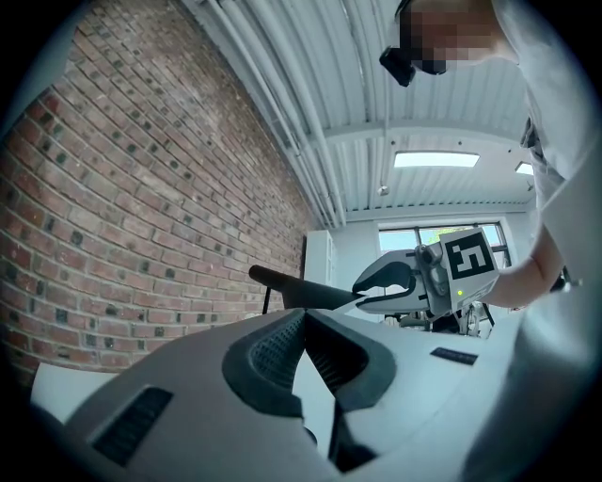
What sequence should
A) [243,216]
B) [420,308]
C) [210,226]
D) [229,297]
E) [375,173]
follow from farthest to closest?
[375,173] → [243,216] → [229,297] → [210,226] → [420,308]

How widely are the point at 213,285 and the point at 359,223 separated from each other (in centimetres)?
289.8

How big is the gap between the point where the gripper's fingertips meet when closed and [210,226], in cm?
69.6

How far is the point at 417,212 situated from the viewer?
8.173ft

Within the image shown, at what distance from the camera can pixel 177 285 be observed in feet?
1.467

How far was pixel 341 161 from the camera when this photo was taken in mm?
1857

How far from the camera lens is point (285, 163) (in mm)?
1442

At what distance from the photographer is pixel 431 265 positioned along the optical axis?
150 millimetres

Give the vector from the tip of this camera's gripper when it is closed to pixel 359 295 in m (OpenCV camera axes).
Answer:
(0.079, 0.031, 0.090)

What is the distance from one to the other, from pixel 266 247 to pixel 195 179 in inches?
26.26

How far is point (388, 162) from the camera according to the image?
1.723 m

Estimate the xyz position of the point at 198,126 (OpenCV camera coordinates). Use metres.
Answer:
(-0.520, -0.568, 0.504)

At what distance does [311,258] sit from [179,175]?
1449 mm

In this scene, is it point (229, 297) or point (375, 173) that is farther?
point (375, 173)

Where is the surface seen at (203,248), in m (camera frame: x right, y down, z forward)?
(-0.459, 0.039, 0.582)

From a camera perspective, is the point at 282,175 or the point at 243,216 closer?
the point at 243,216

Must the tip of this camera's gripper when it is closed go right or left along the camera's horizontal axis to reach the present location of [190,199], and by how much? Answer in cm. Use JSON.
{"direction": "left", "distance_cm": 50.2}

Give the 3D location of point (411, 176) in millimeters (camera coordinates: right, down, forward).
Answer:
(1791, -1043, 1894)

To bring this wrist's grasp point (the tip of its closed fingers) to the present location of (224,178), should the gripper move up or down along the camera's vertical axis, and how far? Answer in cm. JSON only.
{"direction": "up", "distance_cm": 39.5}

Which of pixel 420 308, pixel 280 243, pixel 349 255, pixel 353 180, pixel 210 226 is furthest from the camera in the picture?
pixel 349 255

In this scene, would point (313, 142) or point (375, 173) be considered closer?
point (313, 142)

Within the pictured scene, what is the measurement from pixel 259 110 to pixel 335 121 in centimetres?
87.3

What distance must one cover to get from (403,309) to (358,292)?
0.074 m

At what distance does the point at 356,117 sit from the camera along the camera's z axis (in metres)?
1.244

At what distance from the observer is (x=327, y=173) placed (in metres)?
1.654

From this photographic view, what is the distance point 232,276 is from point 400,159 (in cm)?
190.9

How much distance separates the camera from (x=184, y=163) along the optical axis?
1.559 feet
